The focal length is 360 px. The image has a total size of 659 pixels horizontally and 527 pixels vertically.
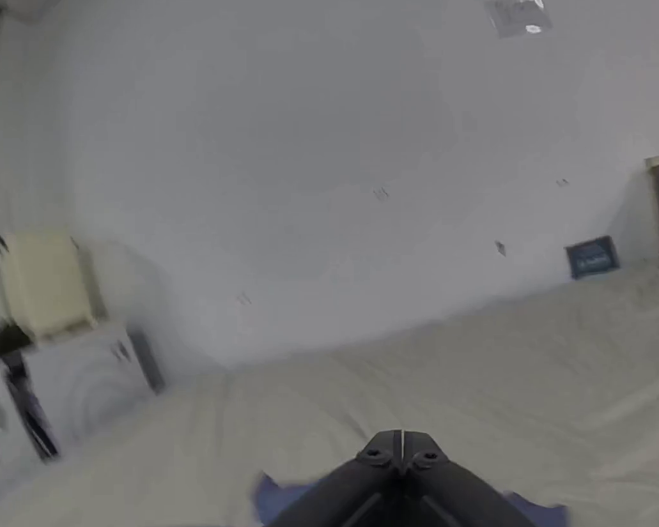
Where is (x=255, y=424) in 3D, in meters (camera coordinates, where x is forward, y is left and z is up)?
(0.763, 0.176, -0.356)

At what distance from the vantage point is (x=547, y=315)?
790 millimetres

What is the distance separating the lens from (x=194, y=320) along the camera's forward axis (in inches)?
59.56

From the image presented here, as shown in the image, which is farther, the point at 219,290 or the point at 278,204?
the point at 219,290

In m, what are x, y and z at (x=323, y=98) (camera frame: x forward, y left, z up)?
(1.227, 0.040, 0.589)

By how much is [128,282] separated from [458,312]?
1.49 m

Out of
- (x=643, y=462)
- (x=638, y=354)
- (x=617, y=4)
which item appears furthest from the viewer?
(x=617, y=4)

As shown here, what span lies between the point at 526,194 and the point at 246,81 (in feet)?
3.67

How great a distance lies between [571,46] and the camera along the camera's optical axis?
939mm

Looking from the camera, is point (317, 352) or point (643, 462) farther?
point (317, 352)

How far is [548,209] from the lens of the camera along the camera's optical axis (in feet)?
3.42

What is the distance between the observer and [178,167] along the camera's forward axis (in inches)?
56.80

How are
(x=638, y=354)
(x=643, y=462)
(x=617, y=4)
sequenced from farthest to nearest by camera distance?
(x=617, y=4)
(x=638, y=354)
(x=643, y=462)

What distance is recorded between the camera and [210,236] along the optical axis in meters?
1.43

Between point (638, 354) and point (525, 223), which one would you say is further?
point (525, 223)

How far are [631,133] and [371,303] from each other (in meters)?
1.13

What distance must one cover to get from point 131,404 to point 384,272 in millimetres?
1197

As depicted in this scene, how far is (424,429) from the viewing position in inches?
20.53

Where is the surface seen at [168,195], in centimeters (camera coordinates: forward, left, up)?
(147.8, 70.2, 28.9)

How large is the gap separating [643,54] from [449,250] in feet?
3.60

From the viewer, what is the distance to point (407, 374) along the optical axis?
0.77 meters

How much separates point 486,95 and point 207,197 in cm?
111.0

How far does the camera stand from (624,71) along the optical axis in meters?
0.88
